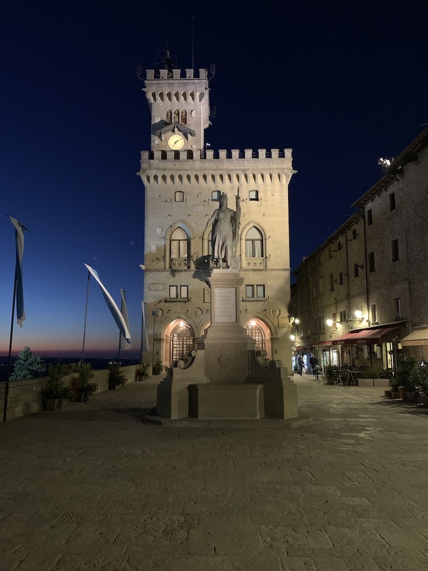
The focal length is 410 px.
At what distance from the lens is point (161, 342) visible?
108 ft

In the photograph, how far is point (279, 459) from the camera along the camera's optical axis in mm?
6547

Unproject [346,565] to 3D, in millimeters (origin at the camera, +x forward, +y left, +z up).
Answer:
(3312, -1057, -2232)

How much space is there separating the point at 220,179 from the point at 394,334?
62.1 ft

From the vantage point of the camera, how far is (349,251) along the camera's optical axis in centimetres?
3156

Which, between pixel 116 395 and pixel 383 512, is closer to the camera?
pixel 383 512

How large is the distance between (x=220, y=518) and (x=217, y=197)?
31.9m

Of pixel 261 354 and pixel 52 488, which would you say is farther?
pixel 261 354

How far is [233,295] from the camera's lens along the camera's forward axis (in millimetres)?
11625

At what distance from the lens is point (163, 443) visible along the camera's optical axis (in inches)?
303

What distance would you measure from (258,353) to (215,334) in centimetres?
127

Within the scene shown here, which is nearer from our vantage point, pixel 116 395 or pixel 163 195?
pixel 116 395

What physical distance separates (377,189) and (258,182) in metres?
11.4

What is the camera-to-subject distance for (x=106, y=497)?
486 centimetres

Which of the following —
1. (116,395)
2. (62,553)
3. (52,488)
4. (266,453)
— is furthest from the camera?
(116,395)

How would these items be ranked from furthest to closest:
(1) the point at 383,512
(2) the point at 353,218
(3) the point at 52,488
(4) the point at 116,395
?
1. (2) the point at 353,218
2. (4) the point at 116,395
3. (3) the point at 52,488
4. (1) the point at 383,512

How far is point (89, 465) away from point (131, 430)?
277 cm

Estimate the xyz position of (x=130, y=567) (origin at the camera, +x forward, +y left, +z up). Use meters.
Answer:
(3.30, 0.66, -2.25)

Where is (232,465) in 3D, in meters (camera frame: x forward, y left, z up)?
(6.21, -0.27, -2.69)

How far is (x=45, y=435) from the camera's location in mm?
8586

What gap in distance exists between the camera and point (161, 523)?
4.12 metres

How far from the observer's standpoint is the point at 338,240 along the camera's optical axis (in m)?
34.6

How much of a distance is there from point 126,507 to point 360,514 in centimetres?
250
